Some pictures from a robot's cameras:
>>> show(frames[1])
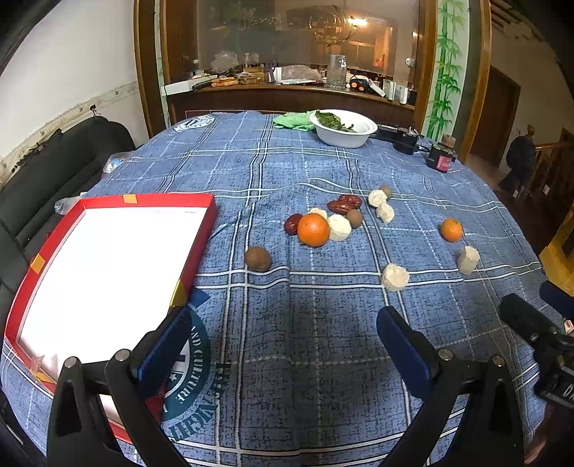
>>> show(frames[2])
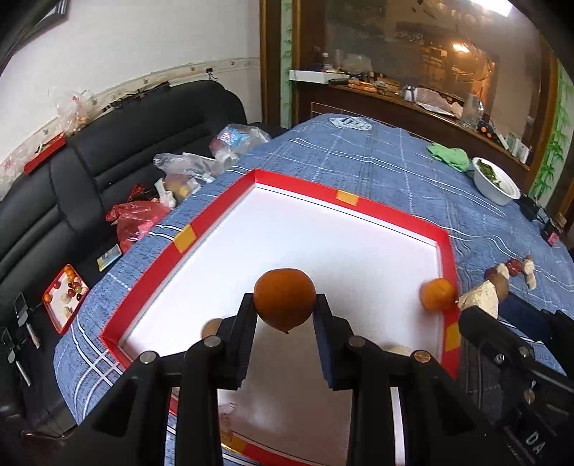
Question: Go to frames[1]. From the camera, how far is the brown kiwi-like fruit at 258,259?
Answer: 0.197 meters from the camera.

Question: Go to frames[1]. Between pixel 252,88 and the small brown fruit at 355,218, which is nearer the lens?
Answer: The small brown fruit at 355,218 is in front.

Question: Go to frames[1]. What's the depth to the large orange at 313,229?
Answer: Depth: 0.215 meters.

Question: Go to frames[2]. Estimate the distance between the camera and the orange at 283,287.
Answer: It's about 0.104 meters away.

